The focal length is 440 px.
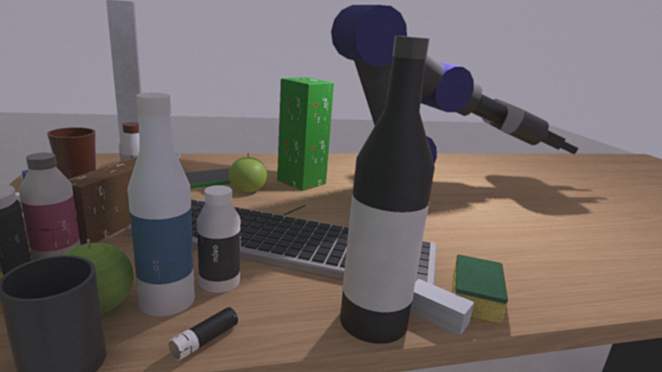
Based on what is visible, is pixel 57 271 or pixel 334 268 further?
pixel 334 268

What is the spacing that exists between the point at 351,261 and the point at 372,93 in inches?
12.58

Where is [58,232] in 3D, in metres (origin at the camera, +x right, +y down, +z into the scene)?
(-0.339, 0.058, 0.539)

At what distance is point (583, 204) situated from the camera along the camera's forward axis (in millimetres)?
891

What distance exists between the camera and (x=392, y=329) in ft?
1.479

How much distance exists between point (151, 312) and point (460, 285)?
1.132ft

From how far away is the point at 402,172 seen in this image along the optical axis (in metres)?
0.389

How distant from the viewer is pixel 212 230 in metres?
0.485

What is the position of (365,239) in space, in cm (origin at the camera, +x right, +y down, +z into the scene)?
(3.3, 5.1, 42.0)

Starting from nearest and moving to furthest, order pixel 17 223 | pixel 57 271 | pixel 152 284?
pixel 57 271, pixel 152 284, pixel 17 223

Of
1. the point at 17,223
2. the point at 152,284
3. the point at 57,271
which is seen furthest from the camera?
the point at 17,223

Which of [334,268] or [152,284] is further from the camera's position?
[334,268]

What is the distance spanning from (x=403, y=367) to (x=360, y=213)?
0.174 m

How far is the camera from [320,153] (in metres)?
0.847

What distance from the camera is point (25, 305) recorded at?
0.333 meters

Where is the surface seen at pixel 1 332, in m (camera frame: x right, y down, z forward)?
(-0.323, 0.144, 0.424)

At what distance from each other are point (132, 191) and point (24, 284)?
11.9 centimetres

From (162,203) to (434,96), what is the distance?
1.710 ft

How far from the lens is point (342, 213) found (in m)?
0.756

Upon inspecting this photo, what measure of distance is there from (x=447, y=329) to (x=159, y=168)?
34.8 cm

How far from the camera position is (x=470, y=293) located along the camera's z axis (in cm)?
49.7

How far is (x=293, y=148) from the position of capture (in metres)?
0.830
